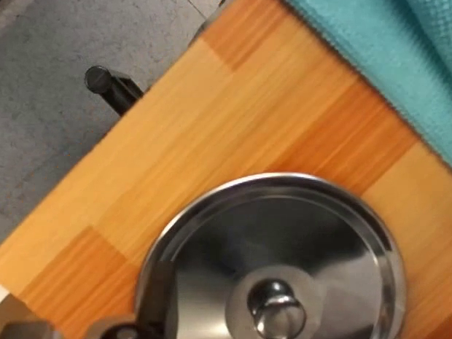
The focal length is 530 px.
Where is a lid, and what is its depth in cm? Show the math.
Location: (328, 243)
Endpoints: (167, 224), (399, 336)
Size in pixels = √((399 − 167)² + (336 − 224)²) = 258 px
Physical size ≈ 9.4 cm
Depth = focal length × physical size ÷ size in pixels = 530 × 9.4 ÷ 258 = 19.3 cm
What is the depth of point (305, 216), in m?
0.184
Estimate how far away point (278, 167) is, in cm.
18.4
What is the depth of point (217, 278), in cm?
18.6
